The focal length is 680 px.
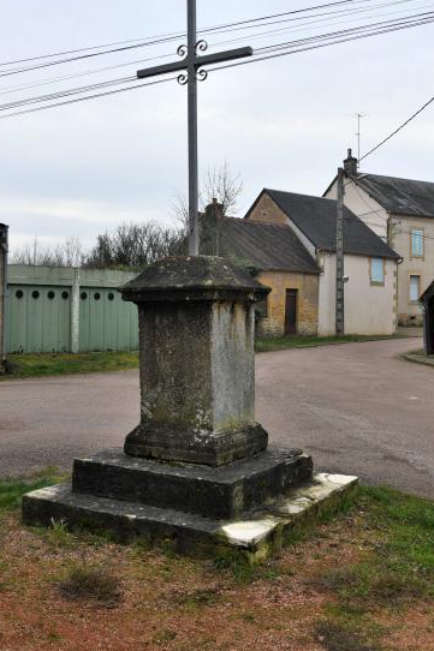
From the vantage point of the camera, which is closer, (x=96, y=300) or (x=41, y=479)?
(x=41, y=479)

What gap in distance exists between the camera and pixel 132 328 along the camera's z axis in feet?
62.6

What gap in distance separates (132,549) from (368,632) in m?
1.39

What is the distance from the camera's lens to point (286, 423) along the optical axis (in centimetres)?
882

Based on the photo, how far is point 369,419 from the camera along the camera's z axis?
944cm

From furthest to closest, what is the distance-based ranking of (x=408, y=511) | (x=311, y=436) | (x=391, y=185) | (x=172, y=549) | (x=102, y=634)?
(x=391, y=185), (x=311, y=436), (x=408, y=511), (x=172, y=549), (x=102, y=634)

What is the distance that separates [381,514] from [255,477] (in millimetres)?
1083

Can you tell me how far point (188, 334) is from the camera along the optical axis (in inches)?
173

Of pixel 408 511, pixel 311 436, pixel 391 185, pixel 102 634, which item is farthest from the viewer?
pixel 391 185

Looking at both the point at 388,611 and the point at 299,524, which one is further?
the point at 299,524

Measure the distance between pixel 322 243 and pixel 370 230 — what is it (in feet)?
20.6

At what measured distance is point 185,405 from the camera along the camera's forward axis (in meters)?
4.43

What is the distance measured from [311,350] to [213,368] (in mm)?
19591

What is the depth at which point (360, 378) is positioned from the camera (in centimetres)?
1465

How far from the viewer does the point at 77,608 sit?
315cm

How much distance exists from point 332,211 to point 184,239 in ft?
30.2

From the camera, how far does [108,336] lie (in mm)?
18570

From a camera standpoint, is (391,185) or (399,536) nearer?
(399,536)

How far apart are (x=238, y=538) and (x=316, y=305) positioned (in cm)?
2745

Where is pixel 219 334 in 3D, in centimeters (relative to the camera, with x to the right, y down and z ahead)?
(1, 6, 440)

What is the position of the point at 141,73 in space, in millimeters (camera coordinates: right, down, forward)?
(-631, -2100, 5587)

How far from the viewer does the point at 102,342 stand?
60.6 feet

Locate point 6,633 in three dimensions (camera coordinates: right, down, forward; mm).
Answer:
(-894, 1308, 2900)
